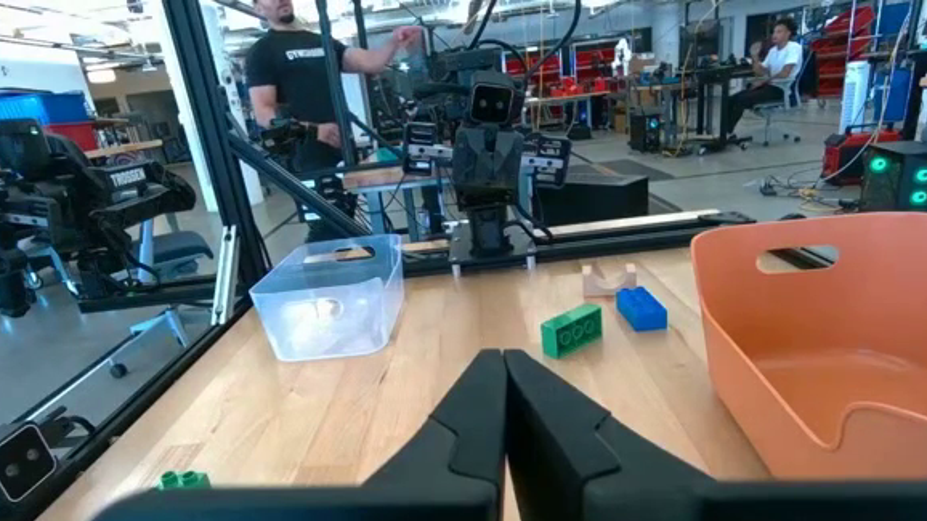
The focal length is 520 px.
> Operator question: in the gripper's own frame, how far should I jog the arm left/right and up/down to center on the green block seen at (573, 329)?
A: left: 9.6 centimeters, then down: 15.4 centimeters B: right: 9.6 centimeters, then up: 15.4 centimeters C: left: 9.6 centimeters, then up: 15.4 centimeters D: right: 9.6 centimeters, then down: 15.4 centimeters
D
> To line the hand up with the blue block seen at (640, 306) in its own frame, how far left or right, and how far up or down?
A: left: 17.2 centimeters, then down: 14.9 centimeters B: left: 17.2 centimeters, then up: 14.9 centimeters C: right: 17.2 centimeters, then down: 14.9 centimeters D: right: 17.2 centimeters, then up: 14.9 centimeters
C
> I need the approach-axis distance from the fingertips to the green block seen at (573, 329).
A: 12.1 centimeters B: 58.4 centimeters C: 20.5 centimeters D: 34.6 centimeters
D
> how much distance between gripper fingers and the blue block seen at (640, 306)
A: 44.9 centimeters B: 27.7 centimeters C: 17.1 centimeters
A
